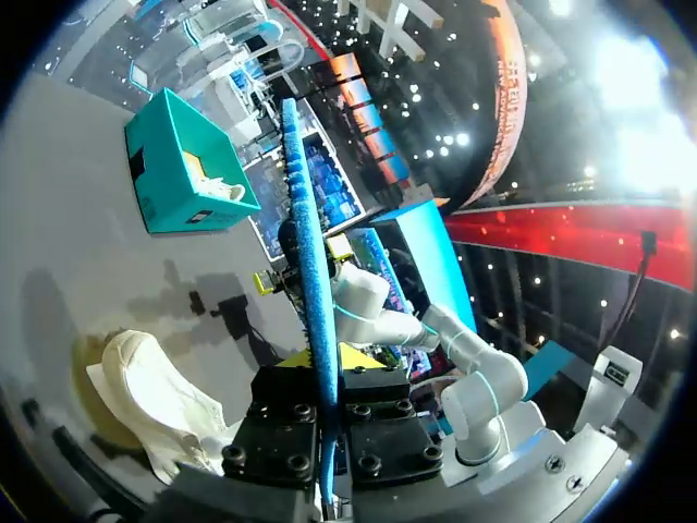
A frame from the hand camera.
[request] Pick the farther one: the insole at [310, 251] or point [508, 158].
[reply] Point [508, 158].
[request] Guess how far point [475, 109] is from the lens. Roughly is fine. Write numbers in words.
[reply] Eleven feet.
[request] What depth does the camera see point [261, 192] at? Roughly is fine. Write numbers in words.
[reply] Sixteen feet.
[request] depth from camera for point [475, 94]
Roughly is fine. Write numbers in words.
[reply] Ten feet.
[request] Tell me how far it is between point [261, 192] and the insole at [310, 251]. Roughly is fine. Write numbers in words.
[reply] Seventeen feet.
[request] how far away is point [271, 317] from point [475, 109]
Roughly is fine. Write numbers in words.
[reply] Sixteen feet.
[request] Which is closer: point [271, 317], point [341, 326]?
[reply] Point [341, 326].
